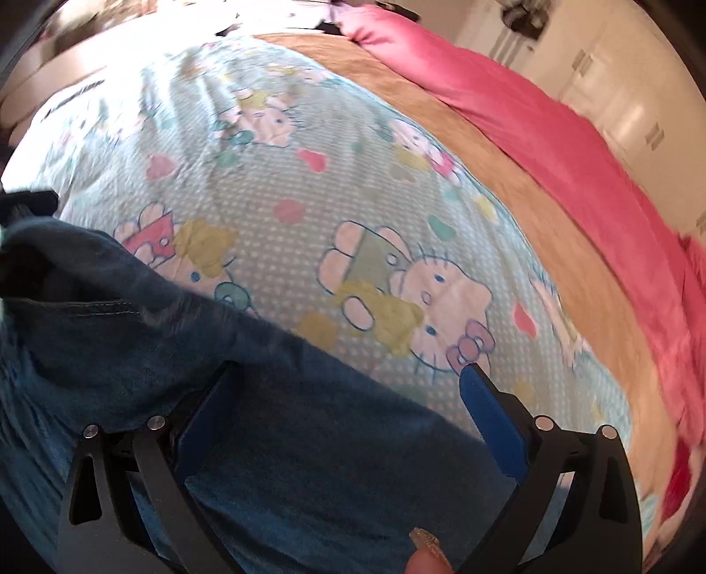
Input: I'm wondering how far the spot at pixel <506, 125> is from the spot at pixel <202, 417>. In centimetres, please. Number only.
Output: 52.3
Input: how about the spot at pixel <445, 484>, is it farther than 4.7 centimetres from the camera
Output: yes
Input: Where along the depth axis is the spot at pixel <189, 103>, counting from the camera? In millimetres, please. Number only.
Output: 206
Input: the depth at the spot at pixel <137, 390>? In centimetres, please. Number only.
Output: 8.4
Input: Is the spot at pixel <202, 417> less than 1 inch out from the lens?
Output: no
